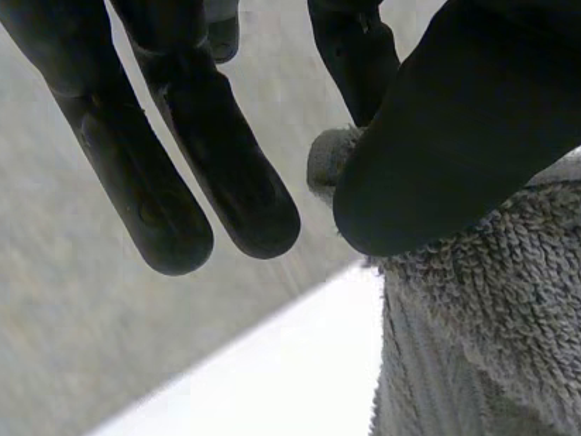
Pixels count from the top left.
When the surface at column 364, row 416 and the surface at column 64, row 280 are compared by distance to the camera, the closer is the surface at column 364, row 416.
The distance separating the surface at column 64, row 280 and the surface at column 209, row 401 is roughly 0.223 m.
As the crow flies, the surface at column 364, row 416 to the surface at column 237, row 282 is 0.326 m.
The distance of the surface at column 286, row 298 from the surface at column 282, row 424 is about 0.277 m.
